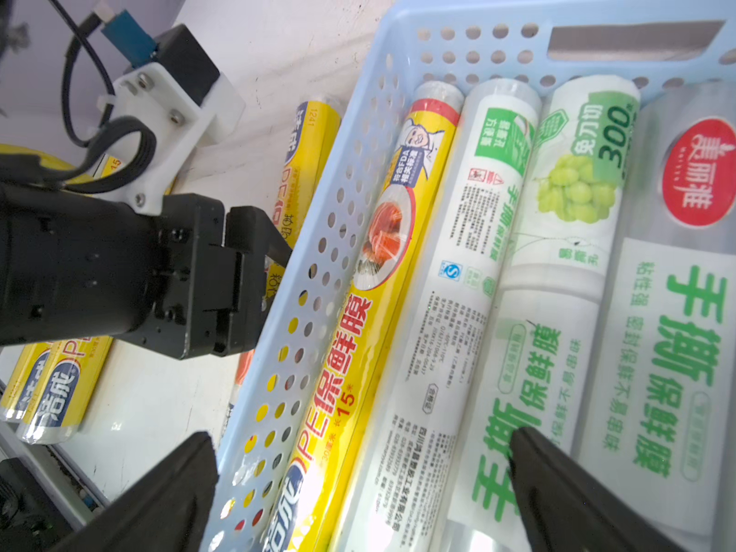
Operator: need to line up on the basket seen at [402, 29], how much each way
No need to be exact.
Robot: right: 1 inch and up: 5 inches
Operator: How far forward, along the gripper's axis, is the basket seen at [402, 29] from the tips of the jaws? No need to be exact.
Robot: about 7 inches
